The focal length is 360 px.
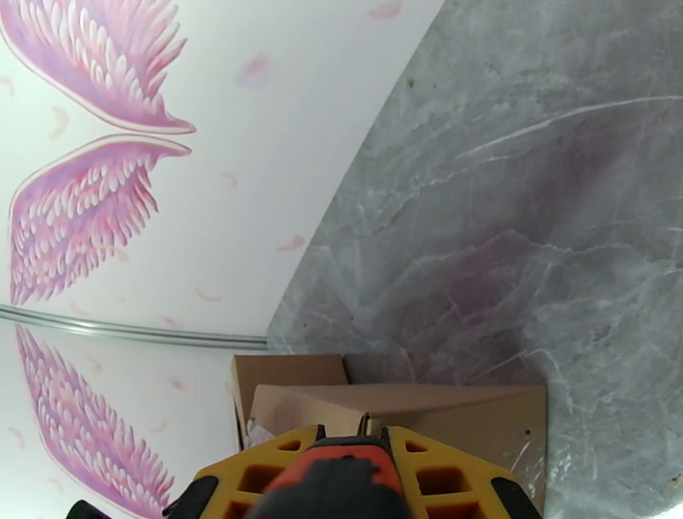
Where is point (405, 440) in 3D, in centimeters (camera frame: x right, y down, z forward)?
(1.3, 4.4, 8.0)

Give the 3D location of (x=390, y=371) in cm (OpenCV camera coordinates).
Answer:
(4.6, 13.5, 42.6)

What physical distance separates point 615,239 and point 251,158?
51.3 cm

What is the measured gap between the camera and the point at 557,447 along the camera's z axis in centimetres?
20.9

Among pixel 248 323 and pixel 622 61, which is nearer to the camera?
pixel 622 61

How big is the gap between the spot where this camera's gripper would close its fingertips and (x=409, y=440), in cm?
1.6

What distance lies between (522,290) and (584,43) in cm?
22.5

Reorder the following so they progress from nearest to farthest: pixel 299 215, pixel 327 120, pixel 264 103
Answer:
pixel 264 103 → pixel 327 120 → pixel 299 215

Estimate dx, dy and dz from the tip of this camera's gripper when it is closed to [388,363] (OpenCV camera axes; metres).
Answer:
(0.041, 0.077, 0.344)

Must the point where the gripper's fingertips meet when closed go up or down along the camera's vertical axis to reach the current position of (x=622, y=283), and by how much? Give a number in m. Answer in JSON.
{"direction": "up", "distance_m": 0.033}

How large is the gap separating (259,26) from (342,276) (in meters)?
0.40

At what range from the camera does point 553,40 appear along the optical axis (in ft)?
0.78

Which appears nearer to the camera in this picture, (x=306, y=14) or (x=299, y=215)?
(x=306, y=14)

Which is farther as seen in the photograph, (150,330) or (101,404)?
(150,330)

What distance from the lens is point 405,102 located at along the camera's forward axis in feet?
1.51

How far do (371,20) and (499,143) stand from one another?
259 mm

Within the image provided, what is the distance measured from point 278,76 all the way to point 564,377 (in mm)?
487

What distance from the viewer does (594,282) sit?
8.26 inches

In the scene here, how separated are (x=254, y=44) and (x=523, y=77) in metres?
0.34

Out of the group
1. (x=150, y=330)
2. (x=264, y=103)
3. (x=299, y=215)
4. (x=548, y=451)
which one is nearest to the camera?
(x=548, y=451)

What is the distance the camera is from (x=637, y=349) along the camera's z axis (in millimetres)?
170

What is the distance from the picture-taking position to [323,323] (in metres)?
0.63

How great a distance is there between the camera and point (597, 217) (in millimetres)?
212

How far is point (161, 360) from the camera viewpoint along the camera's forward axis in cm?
84.5

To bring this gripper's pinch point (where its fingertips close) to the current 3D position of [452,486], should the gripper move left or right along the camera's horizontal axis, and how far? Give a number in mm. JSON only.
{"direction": "right", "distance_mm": 18}

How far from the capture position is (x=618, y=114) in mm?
190

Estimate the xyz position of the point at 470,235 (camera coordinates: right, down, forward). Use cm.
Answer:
(11.3, -2.4, 33.3)
